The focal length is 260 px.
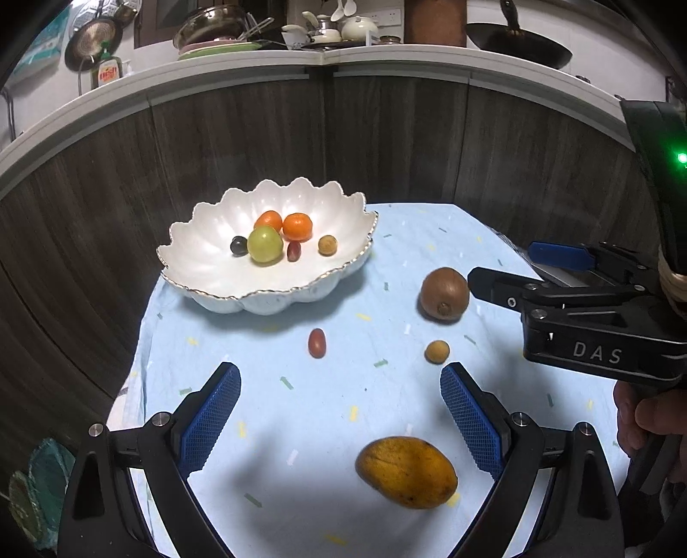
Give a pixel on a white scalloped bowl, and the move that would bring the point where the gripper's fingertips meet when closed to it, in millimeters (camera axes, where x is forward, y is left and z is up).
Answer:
(205, 274), offset (191, 180, 58)

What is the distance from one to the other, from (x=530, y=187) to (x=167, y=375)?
634 mm

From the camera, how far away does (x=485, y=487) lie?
142mm

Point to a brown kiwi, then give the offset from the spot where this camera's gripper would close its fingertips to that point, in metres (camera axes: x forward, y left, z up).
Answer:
(444, 293), offset (0.122, -0.106, 0.033)

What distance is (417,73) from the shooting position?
0.384 metres

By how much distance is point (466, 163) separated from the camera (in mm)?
447

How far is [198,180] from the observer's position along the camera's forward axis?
446 millimetres

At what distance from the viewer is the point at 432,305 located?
261mm

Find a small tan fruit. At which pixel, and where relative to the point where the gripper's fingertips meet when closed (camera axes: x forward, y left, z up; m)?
(436, 352), offset (0.102, -0.091, -0.022)

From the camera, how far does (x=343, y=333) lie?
269 millimetres

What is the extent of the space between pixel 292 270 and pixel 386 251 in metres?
0.135

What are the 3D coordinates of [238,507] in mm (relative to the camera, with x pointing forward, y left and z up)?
(139, 77, -164)

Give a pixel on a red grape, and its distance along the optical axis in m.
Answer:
[316, 342], 0.247 m

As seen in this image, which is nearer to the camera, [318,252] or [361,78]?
[318,252]

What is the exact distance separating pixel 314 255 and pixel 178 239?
195mm

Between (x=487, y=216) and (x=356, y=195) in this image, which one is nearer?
(x=356, y=195)

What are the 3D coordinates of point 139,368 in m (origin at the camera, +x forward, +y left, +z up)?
(0.217, 0.218, -0.084)

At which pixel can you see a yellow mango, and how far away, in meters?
(405, 471), 0.141 meters

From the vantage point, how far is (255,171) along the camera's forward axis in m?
0.544

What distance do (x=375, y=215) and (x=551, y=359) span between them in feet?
0.866

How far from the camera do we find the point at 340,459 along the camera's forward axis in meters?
0.176

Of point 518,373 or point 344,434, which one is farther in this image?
point 518,373
